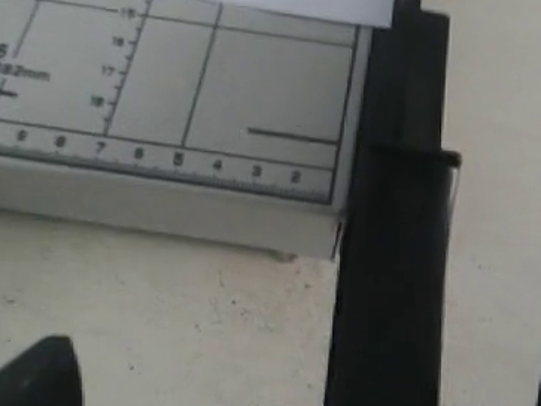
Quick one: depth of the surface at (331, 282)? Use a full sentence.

The z-distance from the camera to the surface at (331, 282) is 0.210 m.

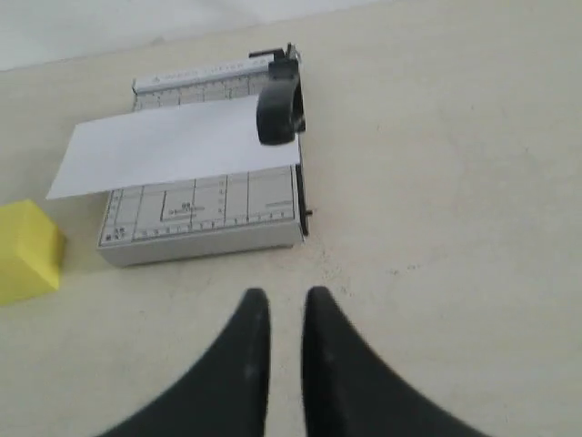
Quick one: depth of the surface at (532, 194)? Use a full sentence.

The z-distance from the camera to the surface at (532, 194) is 0.384 m.

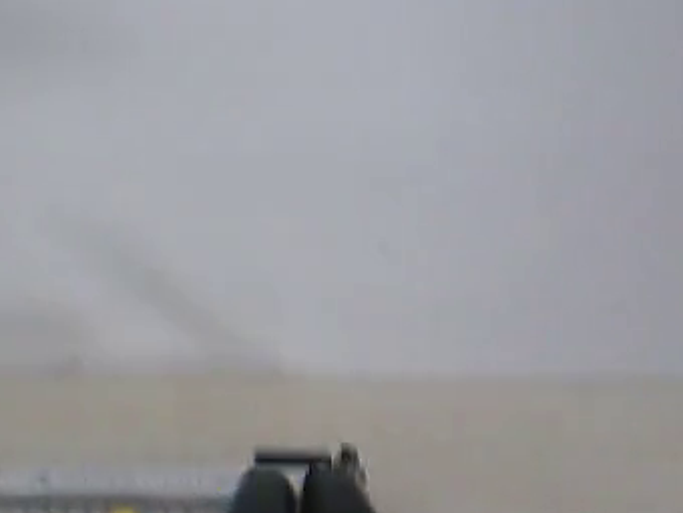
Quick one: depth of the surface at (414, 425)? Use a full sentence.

The z-distance from the camera to the surface at (414, 425) is 0.595 m.

